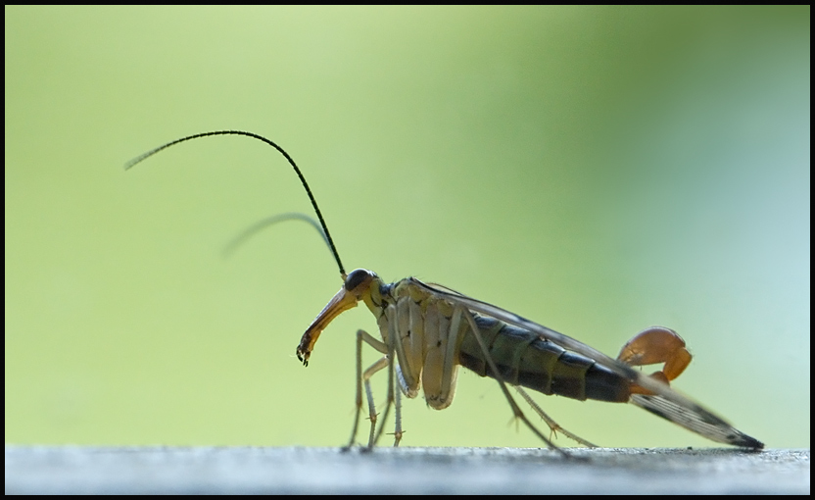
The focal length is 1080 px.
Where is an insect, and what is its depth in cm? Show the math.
Pixel: (493, 351)
Edges: (125, 165), (762, 444)
Size in the image = sqrt((762 - 125)^2 + (444 - 165)^2) = 695 px
True size ≈ 2.6 cm
Distance = focal length * true size / size in the image = 1080 * 2.6 / 695 = 4.0 cm
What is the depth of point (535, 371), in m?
0.039
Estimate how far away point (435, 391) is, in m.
0.042
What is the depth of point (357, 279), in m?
0.043
